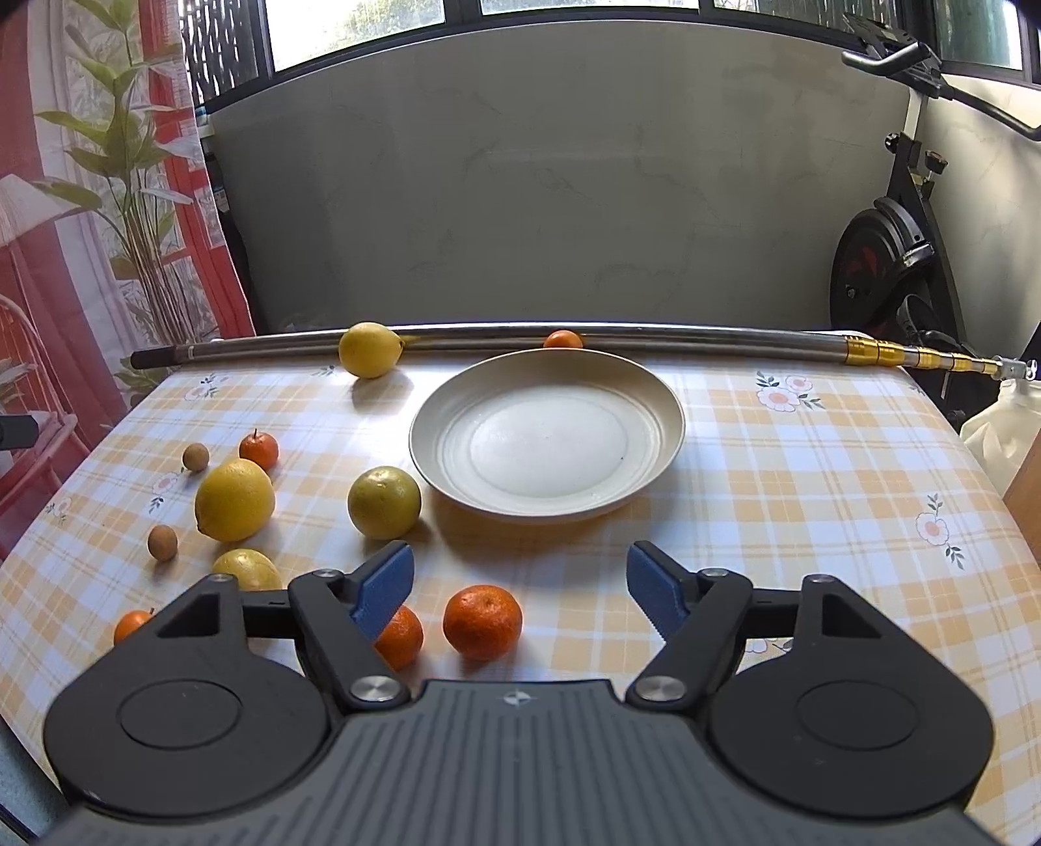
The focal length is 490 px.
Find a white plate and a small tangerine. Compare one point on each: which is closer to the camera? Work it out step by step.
White plate: pixel (656, 417), depth ≈ 35.2 cm
Small tangerine: pixel (564, 338), depth ≈ 43.1 cm
Compare the depths: 35.2 < 43.1
Closer: white plate
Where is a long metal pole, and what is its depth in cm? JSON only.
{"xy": [649, 338], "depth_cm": 44.5}
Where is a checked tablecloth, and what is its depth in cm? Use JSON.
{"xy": [814, 507], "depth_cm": 27.6}
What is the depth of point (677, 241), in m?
1.286
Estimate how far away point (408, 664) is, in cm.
22.5
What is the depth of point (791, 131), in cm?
100.3
